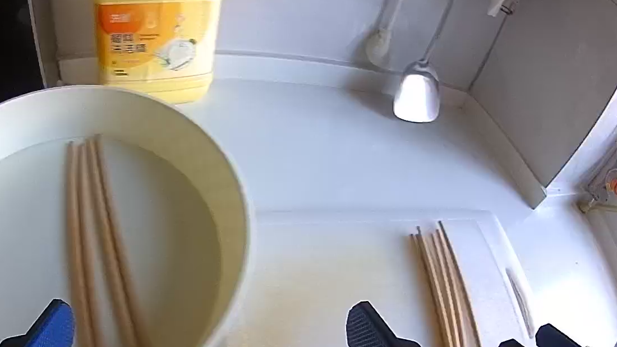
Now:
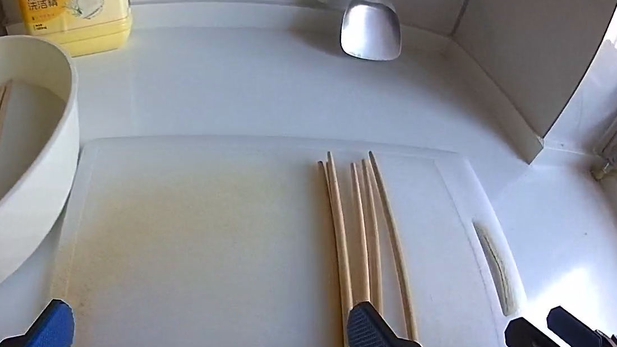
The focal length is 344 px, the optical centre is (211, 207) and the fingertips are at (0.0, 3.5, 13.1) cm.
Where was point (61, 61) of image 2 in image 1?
[181, 127]
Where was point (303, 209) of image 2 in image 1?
[409, 278]
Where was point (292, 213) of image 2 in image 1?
[403, 282]
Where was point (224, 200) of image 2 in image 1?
[355, 275]
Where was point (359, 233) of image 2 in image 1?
[447, 295]
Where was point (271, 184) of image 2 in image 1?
[384, 257]
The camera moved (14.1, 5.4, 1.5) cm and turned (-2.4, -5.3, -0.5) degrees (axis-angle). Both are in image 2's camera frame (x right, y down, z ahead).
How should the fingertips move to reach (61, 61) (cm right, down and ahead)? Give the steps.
Same point in image 1: (181, 127)
Lens distortion: too large to triangulate
Depth ≈ 26.3 cm
Right of the camera ≈ -13.2 cm
Down from the camera ≈ -12.8 cm
From the fingertips = (right, down, depth) - fingertips = (-13.2, -12.8, 26.3) - (0.0, 3.5, 13.1) = (-13.2, -16.3, 13.2) cm
Between the fingers? no
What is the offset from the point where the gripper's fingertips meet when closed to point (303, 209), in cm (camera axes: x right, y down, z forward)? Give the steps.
Same point in image 1: (409, 278)
Lens distortion: too large to triangulate
Depth ≈ 25.1 cm
Right of the camera ≈ 6.9 cm
Down from the camera ≈ 0.2 cm
From the fingertips = (right, down, depth) - fingertips = (6.9, 0.2, 25.1) - (0.0, 3.5, 13.1) = (6.9, -3.3, 12.0) cm
Between the fingers? no
